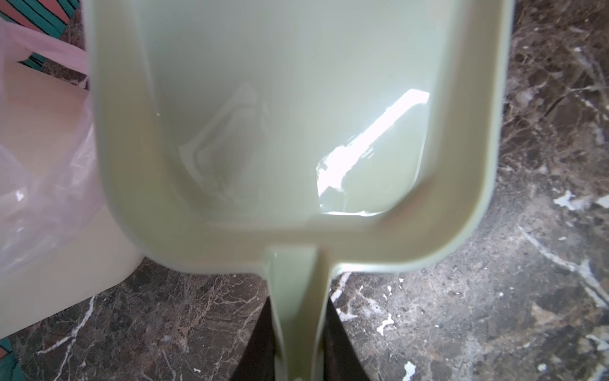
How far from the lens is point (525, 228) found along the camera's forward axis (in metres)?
0.161

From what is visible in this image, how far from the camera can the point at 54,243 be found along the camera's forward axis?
0.420 feet

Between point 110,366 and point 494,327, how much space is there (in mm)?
428

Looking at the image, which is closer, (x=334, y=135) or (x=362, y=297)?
(x=334, y=135)

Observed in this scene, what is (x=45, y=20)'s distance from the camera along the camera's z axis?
0.316 m

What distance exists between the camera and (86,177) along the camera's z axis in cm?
12.8

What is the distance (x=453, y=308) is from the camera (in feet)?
0.568

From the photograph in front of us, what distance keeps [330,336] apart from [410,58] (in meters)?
0.089

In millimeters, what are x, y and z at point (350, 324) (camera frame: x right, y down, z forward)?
(47, 119, 195)

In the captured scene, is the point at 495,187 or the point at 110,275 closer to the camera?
the point at 495,187

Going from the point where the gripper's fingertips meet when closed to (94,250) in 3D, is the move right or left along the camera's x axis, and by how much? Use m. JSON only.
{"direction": "left", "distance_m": 0.168}

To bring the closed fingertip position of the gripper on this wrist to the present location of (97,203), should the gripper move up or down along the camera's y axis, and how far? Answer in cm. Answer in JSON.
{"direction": "up", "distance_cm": 3.9}

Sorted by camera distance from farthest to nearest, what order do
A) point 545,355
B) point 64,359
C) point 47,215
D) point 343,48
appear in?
point 64,359
point 545,355
point 47,215
point 343,48

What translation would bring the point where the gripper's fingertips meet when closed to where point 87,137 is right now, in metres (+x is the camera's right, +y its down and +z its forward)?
(-0.121, -0.076, 0.029)

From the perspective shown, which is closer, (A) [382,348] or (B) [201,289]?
(A) [382,348]

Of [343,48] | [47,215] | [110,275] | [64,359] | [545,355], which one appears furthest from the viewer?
[64,359]

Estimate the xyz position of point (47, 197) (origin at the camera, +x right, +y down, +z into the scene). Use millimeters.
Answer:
(-139, 7, 118)

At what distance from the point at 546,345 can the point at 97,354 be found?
1.562 feet

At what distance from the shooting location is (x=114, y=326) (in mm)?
275

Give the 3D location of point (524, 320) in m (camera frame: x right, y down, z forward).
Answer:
(0.171, 0.096, 0.161)

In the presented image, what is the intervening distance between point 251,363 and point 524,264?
209mm

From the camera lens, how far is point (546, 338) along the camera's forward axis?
157mm

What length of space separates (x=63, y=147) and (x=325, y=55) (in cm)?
15.0

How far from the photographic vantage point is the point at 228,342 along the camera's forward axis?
0.229 m

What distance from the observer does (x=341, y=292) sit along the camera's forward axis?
19.7 cm

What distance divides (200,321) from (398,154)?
0.267m

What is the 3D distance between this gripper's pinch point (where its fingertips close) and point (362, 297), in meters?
0.123
